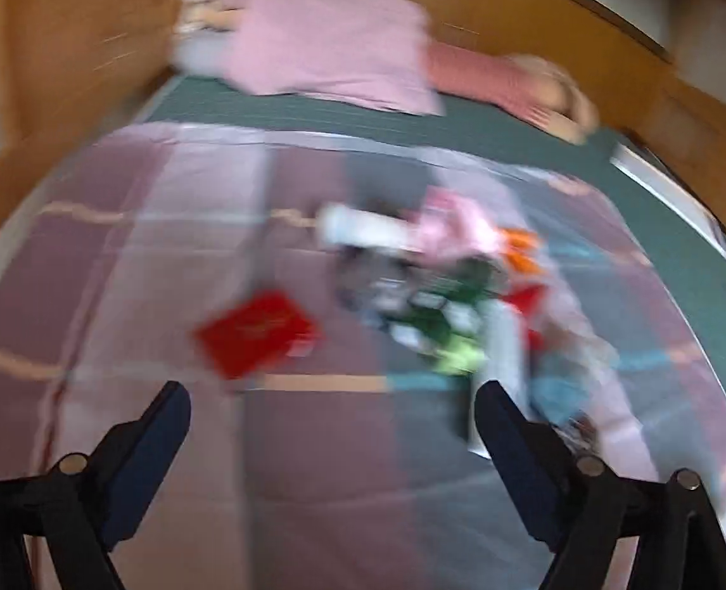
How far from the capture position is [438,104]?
2.816ft

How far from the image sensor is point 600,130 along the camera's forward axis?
4.182 feet

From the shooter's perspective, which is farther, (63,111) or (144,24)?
(144,24)

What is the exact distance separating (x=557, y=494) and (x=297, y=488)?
20.2 centimetres

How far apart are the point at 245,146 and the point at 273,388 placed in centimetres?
38.4

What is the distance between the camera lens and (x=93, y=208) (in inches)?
13.95

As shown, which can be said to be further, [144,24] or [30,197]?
[144,24]

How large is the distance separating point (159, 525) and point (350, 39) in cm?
87.8

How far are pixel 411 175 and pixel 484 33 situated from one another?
3.379 ft

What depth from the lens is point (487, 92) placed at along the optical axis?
3.104 feet

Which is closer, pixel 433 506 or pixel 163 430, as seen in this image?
pixel 163 430

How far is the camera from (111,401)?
23.1cm

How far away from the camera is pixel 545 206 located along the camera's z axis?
0.595 metres

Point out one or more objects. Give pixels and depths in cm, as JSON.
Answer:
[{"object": "pink pillow", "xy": [332, 37], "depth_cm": 69.7}, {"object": "soft toy", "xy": [550, 89], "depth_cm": 96.0}, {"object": "green sheet", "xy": [474, 127], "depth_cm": 79.5}, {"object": "red packet", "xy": [254, 333], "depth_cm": 28.5}, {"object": "checked bedspread", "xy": [282, 476], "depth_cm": 23.4}]

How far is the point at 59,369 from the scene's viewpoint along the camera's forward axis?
0.755 feet

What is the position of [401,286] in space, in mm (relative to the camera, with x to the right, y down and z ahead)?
(32, -7, 323)

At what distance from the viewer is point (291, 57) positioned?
2.171 feet

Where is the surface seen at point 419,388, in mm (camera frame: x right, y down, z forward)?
(46, 76, 308)
